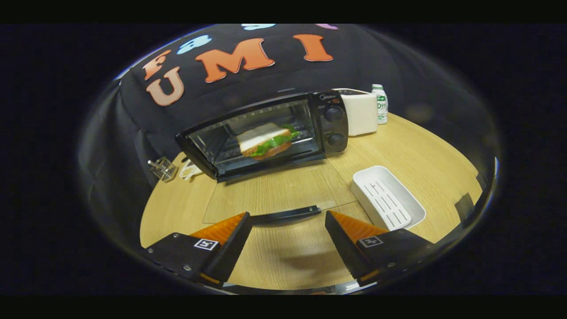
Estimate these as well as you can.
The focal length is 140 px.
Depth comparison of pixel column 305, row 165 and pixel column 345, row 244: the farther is pixel column 305, row 165.
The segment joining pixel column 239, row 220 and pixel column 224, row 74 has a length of 914 mm.
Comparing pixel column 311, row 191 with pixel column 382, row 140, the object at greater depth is pixel column 382, row 140.
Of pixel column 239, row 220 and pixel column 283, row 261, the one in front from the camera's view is pixel column 239, row 220.
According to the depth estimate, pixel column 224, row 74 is 638 mm from the camera.
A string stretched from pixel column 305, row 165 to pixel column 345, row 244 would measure 266 mm.
